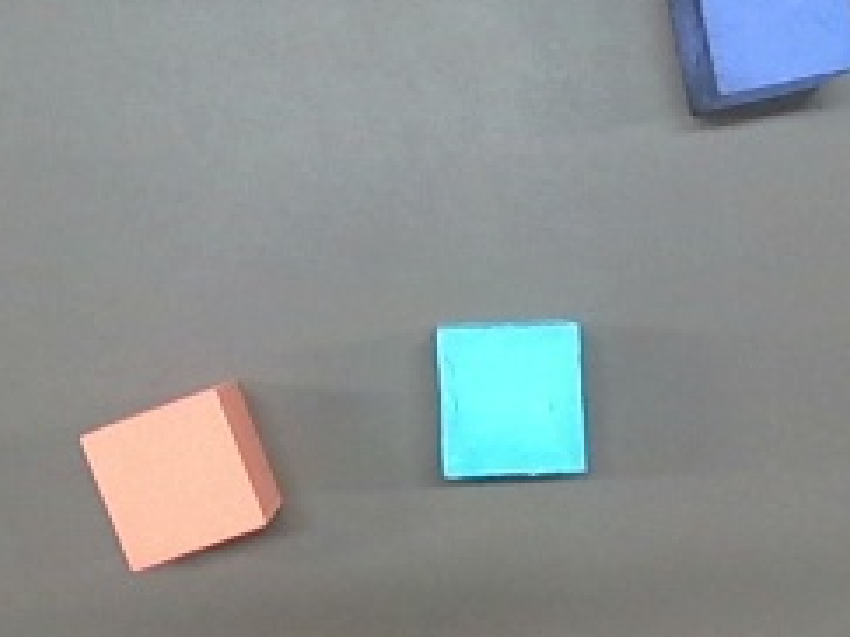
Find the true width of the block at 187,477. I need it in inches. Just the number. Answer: 2.6
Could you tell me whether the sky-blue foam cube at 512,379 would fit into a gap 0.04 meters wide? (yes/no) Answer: no
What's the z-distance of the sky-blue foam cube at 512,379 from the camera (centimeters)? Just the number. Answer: 55.0
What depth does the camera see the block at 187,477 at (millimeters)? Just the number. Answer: 552
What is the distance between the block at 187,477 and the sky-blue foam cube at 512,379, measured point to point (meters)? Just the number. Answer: 0.138
